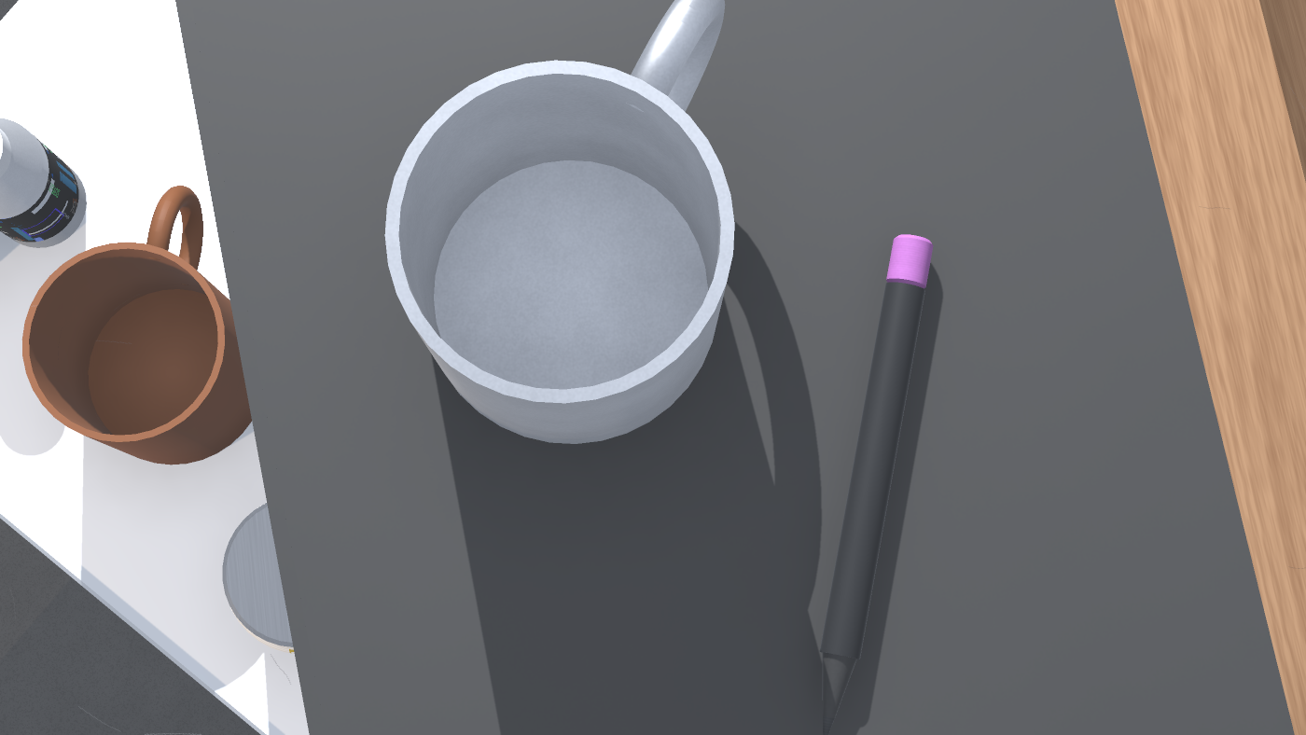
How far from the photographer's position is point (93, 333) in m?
1.02

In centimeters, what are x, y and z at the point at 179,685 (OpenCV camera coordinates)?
(-43.4, 29.1, 194.5)

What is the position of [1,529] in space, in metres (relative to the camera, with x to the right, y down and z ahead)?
(-0.603, 0.150, 1.963)

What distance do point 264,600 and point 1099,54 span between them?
489 millimetres

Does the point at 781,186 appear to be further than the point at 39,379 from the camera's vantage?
No

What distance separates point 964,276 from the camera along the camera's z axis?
0.55 metres

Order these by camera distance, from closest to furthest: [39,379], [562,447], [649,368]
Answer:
[649,368] → [562,447] → [39,379]

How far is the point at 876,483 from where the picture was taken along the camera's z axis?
1.737ft

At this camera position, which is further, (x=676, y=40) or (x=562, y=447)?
(x=562, y=447)

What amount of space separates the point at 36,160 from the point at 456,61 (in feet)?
1.54

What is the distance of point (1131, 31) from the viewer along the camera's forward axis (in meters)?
0.72

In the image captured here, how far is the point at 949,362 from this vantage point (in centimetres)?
54.4

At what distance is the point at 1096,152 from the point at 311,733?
0.25 m

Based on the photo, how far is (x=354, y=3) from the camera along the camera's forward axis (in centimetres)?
55.6

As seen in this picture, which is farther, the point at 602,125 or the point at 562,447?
the point at 562,447

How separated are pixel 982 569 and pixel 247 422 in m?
0.56

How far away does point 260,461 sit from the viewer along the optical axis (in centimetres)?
53.9

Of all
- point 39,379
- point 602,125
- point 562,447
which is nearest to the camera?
point 602,125

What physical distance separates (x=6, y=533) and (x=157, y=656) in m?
0.18

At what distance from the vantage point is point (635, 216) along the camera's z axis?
0.55m

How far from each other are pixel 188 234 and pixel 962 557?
56.9cm

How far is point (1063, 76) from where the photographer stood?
0.56 meters

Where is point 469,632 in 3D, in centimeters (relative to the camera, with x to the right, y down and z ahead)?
(-4.6, 6.7, 53.4)
